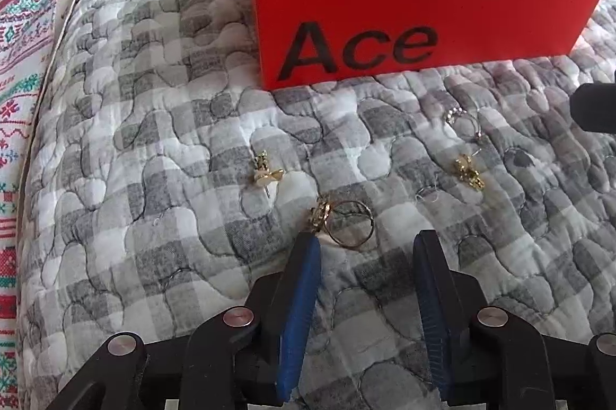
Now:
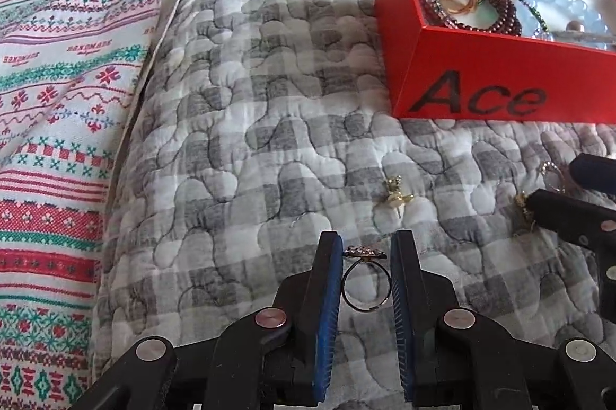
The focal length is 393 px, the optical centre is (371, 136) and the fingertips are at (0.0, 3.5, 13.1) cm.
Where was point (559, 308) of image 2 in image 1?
[487, 276]
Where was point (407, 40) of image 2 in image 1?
[256, 2]
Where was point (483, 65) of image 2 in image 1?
[344, 10]
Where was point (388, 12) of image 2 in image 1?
out of view
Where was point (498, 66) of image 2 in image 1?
[362, 7]
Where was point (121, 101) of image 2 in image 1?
[21, 132]
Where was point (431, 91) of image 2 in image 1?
[294, 51]
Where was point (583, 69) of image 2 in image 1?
out of view
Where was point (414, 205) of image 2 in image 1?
[287, 181]
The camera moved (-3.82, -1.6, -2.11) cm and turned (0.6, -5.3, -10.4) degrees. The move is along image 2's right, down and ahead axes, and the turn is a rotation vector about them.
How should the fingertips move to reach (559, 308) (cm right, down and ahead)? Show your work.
Same point in image 1: (487, 276)
Lens distortion: too large to triangulate
Depth ≈ 14.2 cm
Right of the camera ≈ 8.0 cm
Down from the camera ≈ 7.3 cm
From the fingertips = (right, down, depth) − fingertips = (8.0, 7.3, 14.2) − (0.0, 3.5, 13.1) = (8.0, 3.8, 1.1) cm
Would closing now pinch that exact spot? no
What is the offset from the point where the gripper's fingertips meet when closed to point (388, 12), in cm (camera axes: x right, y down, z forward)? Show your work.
Same point in image 1: out of view, so can't triangulate
Depth ≈ 20.5 cm
Right of the camera ≈ 0.9 cm
Down from the camera ≈ -6.7 cm
From the fingertips = (right, down, depth) − fingertips = (0.9, -6.7, 20.5) − (0.0, 3.5, 13.1) = (0.9, -10.2, 7.4) cm
Would closing now pinch that exact spot? no
